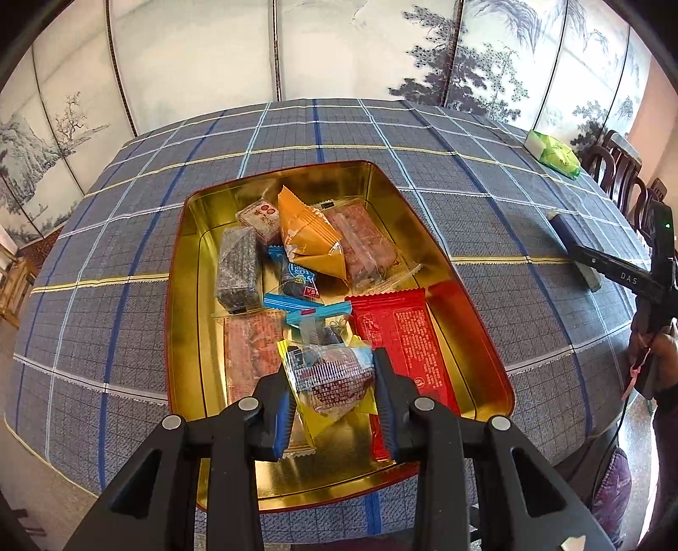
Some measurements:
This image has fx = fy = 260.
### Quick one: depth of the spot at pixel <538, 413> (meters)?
~0.143 m.

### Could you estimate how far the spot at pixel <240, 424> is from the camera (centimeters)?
~6.5 cm.

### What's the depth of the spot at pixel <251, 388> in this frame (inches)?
~5.4 in.

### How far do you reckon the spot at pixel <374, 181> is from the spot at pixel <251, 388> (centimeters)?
~19.7 cm.

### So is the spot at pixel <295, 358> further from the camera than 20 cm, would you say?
No.

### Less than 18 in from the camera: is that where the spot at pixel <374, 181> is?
Yes.

